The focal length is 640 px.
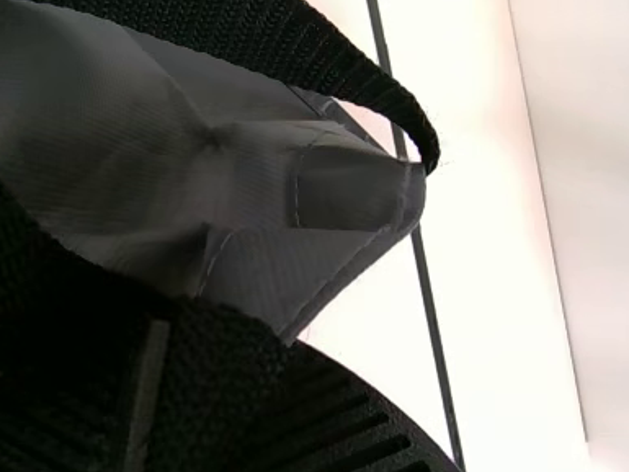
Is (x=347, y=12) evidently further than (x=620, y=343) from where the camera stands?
No

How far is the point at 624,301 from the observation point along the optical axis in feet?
2.619

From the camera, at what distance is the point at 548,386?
77.2 cm

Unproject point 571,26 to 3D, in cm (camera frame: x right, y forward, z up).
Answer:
(30.2, 81.6, 24.8)

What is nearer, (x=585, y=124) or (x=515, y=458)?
(x=515, y=458)

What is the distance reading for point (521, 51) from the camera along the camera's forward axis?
0.852 meters

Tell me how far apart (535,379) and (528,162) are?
0.264m

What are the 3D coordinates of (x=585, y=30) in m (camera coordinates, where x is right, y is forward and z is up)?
(0.315, 0.806, 0.240)

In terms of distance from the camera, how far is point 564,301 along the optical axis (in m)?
0.841

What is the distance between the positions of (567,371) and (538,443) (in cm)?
12.3

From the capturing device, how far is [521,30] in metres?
0.850

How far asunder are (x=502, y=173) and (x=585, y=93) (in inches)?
5.95

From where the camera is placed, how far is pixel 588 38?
2.638 ft

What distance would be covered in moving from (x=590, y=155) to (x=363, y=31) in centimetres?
36.2

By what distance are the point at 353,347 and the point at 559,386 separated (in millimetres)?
390

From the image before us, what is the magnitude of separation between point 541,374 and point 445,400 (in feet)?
0.695

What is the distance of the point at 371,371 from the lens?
533 millimetres

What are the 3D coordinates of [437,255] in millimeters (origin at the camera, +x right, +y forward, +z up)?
(115, 631, -20)

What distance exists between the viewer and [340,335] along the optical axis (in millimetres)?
509

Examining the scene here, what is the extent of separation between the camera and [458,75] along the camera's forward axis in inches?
28.39

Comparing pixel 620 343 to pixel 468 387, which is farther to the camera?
pixel 620 343
